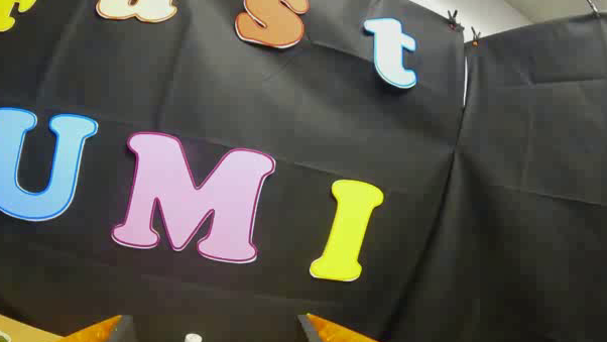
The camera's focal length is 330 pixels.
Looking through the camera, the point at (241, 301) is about 74 centimeters away.
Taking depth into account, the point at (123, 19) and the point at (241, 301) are 90 centimeters apart.
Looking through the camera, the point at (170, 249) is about 70 centimeters away.
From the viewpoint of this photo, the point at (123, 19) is 70 centimeters away.
